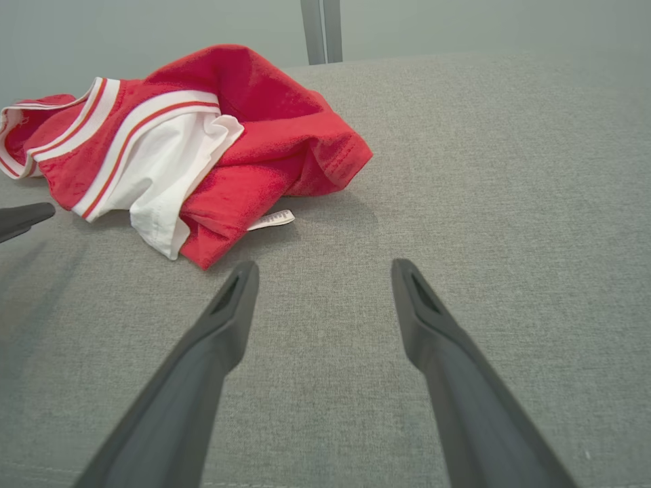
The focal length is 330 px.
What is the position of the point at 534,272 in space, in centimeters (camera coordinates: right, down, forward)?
(13.0, 1.8, 21.1)

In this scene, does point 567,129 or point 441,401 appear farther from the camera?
point 567,129

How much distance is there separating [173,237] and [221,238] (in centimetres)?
4.1

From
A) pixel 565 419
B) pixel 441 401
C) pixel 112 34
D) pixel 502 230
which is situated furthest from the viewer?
pixel 112 34

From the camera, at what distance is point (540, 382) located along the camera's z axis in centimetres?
17.9

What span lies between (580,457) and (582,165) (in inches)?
8.14

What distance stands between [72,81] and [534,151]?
0.956m

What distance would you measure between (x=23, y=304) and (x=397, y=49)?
0.755 metres

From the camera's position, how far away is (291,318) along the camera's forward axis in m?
0.204

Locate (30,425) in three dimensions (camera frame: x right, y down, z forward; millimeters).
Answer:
(-179, 111, 188)

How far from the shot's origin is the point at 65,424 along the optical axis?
187 millimetres

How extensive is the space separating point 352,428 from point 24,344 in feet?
0.725

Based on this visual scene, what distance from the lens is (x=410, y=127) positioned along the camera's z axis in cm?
30.7

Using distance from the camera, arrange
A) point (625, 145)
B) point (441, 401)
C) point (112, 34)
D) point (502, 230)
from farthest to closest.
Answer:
point (112, 34), point (625, 145), point (502, 230), point (441, 401)

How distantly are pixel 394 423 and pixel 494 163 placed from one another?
0.208 meters

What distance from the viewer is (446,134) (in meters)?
0.296

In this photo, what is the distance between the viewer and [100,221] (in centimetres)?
26.2

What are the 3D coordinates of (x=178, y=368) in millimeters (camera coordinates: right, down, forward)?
(-31, 26, 68)

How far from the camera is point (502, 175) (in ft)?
0.851

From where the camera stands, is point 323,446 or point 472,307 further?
point 472,307

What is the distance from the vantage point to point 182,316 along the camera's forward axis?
0.210m

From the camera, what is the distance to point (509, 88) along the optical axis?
345 millimetres

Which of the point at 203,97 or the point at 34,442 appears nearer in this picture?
the point at 34,442
